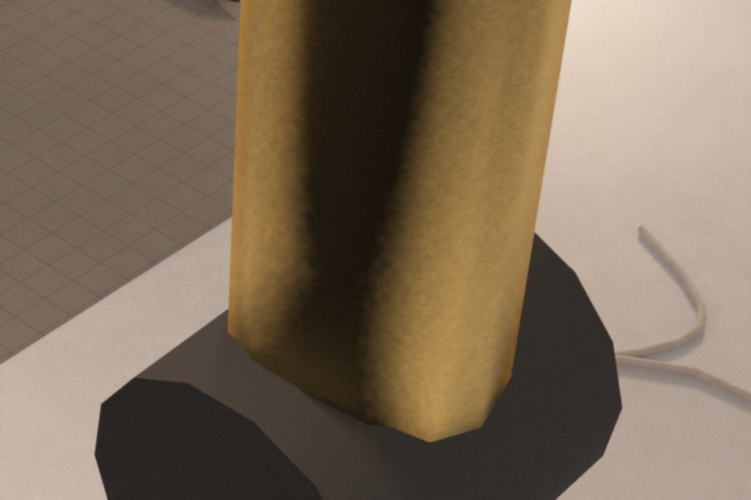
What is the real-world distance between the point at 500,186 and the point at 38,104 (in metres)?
0.473

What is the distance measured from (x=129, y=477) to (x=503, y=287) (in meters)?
0.115

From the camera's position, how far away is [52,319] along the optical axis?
0.811 meters

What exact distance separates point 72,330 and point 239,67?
1.121ft

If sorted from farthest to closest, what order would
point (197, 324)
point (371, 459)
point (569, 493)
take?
point (197, 324) > point (569, 493) > point (371, 459)

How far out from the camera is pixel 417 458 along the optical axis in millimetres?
522

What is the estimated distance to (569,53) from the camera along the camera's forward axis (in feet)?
3.110

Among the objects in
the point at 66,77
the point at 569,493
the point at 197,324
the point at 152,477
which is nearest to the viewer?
the point at 152,477

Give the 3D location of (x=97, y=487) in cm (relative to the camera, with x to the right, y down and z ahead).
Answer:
(-9.3, 7.9, 74.4)

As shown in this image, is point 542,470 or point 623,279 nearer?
point 542,470

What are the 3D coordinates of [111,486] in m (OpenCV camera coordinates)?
(-0.067, 0.060, 0.566)

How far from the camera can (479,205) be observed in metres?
0.479

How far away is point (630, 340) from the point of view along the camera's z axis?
2.626 feet

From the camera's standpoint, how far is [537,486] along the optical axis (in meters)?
0.556

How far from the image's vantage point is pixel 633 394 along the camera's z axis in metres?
0.777

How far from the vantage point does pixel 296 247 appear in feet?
1.605

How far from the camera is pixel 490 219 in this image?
0.485 meters

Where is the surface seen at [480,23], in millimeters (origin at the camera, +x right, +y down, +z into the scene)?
(21, -45, 443)

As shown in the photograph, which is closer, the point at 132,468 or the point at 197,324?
the point at 132,468

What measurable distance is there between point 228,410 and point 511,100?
0.104m

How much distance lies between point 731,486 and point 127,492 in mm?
256

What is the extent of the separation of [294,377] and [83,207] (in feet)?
1.199
